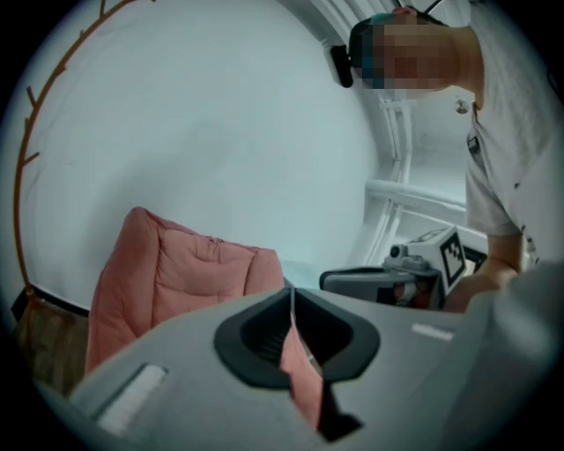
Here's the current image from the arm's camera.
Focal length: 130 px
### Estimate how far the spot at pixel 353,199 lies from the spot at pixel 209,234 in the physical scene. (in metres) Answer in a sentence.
Measured in 3D, the distance from the spot at pixel 209,234 to the spot at pixel 353,199 is 1.613 m.

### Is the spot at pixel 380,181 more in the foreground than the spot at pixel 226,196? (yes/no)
no

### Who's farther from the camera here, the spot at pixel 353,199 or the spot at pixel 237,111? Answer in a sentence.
Between the spot at pixel 353,199 and the spot at pixel 237,111, the one lying at greater depth is the spot at pixel 353,199.

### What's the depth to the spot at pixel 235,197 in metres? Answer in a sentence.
Looking through the camera, the spot at pixel 235,197 is about 0.687 m away.

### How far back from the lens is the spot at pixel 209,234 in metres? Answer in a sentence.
The picture puts the spot at pixel 209,234 at a depth of 0.649 m.

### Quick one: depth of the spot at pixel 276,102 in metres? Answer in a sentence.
In camera coordinates, the spot at pixel 276,102 has a depth of 0.634 m.

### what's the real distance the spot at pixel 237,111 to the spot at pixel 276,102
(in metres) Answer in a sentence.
Between the spot at pixel 237,111 and the spot at pixel 276,102, the distance is 0.265 m.

